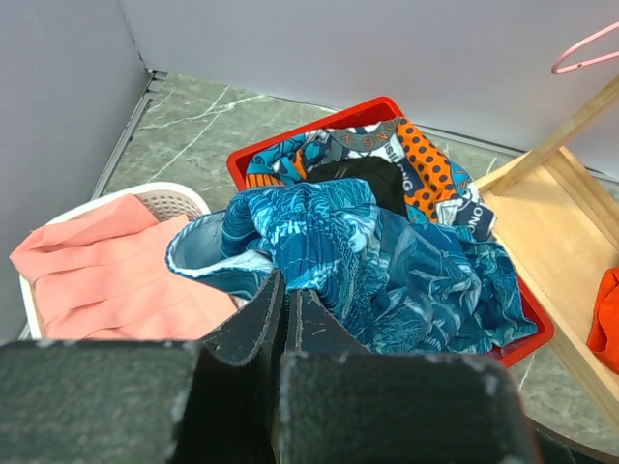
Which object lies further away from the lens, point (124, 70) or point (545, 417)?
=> point (124, 70)
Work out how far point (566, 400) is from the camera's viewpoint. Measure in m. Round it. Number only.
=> 0.54
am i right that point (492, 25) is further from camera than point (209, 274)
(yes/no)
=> yes
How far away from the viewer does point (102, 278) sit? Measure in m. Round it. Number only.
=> 0.48
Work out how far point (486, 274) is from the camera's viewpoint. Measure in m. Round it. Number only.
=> 0.55
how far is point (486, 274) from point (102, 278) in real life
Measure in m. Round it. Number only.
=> 0.53
